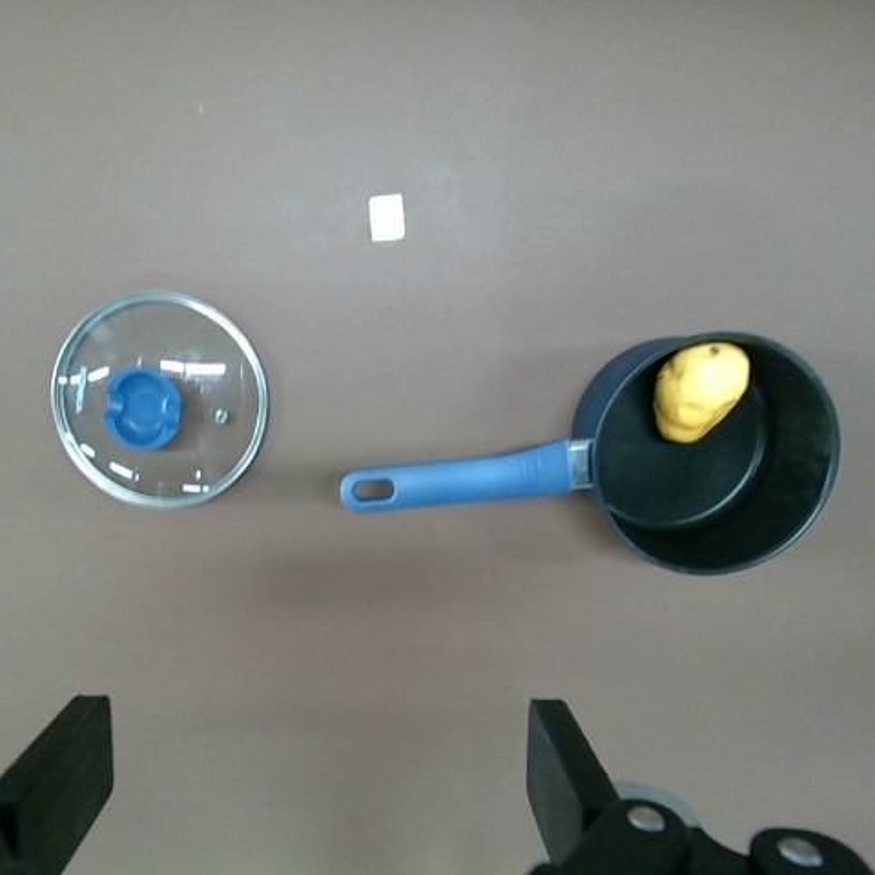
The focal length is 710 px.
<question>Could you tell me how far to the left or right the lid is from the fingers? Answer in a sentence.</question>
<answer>The side-to-side move that centers the gripper on the lid is 142 mm left.</answer>
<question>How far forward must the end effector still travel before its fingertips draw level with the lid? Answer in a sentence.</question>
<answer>Only counting the approach direction, the lid is forward of the fingertip plane by 358 mm.</answer>
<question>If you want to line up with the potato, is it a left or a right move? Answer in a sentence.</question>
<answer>To reach the potato, the hand has to go right.</answer>
